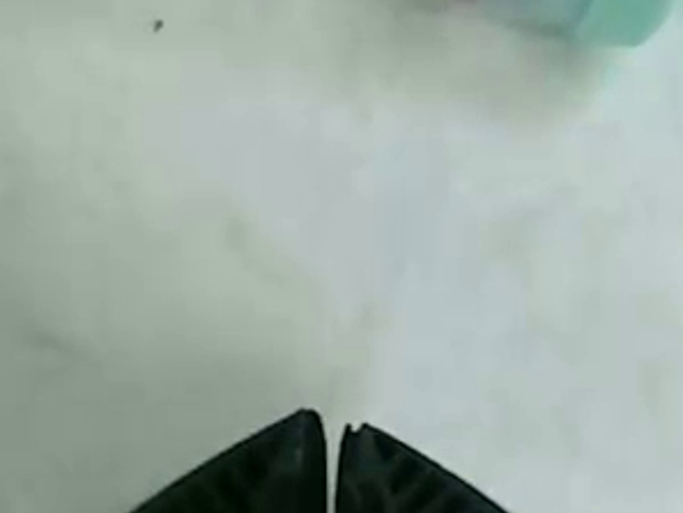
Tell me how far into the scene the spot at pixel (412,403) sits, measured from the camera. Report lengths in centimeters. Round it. It's roughly 17 cm from the lens.
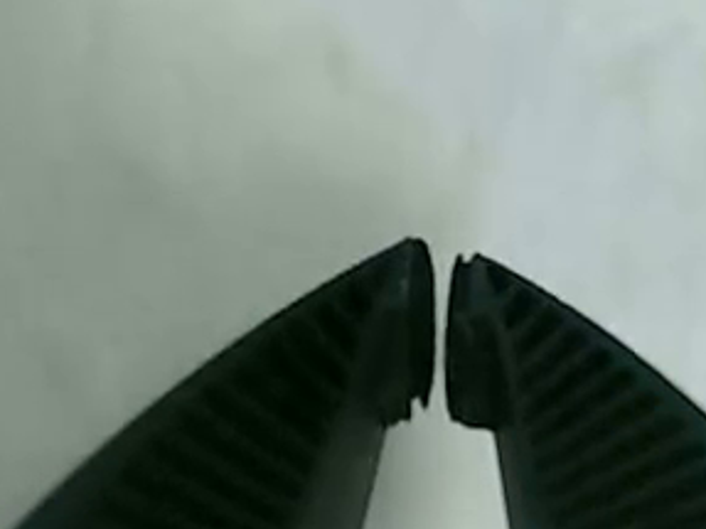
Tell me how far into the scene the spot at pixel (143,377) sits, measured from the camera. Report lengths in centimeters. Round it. It's roughly 17 cm from the lens.
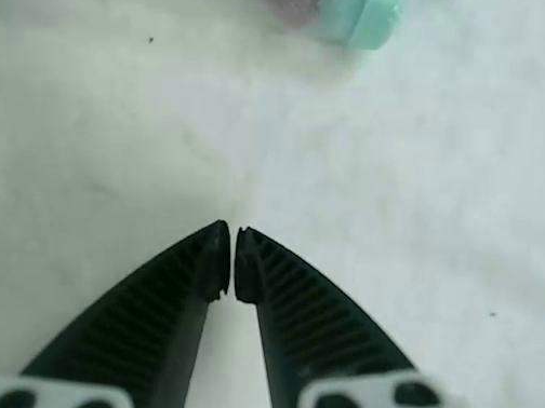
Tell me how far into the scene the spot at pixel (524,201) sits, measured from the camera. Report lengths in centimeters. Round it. It's roughly 19 cm from the lens.
